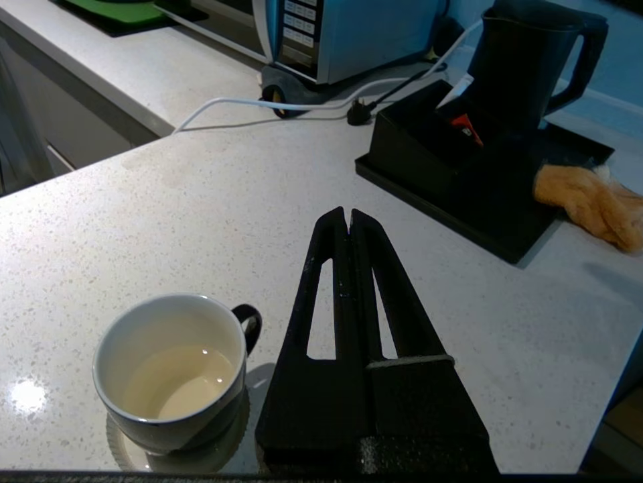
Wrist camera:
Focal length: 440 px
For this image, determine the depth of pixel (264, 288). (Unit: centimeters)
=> Approx. 43.0 centimetres.
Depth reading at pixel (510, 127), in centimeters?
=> Approx. 64.0 centimetres.
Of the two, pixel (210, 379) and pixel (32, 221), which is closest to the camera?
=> Pixel (210, 379).
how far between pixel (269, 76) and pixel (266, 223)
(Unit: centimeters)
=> Approx. 33.5 centimetres.
